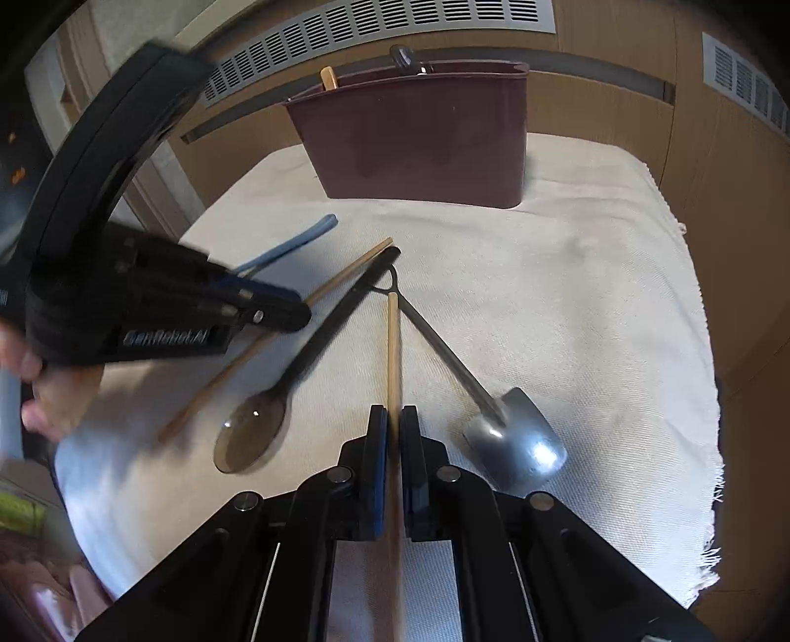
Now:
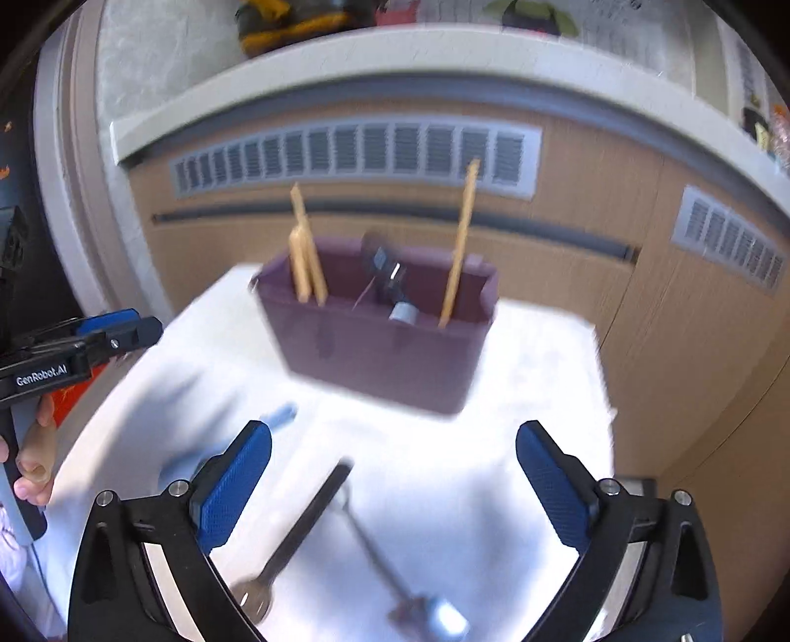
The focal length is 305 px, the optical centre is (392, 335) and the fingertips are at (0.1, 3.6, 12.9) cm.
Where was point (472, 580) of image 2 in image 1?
[561, 369]
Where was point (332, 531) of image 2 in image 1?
[377, 318]
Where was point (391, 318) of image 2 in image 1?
[423, 78]
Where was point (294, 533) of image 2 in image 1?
[329, 326]
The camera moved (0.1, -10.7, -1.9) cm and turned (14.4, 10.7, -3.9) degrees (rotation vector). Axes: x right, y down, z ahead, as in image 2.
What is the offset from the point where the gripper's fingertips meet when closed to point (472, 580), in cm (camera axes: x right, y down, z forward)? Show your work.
In image 1: (561, 369)
Lens distortion: too large to triangulate
Estimated depth ≈ 14.7 cm
Right of the camera ≈ 5.2 cm
Down from the camera ≈ 16.1 cm
From the fingertips = (right, down, depth) - fingertips = (5.2, 16.1, 14.7) - (0.1, 3.6, 12.9) = (5.1, 12.5, 1.8) cm
Between the fingers? no
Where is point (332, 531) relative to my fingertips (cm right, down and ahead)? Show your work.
In image 1: (377, 318)
Lens distortion: too large to triangulate
Estimated depth ≈ 18.0 cm
Right of the camera ≈ -4.3 cm
Down from the camera ≈ 13.8 cm
From the fingertips = (right, down, depth) - fingertips = (-4.3, 13.8, 18.0) - (0.1, 3.6, 12.9) = (-4.4, 10.2, 5.1) cm
Between the fingers? no
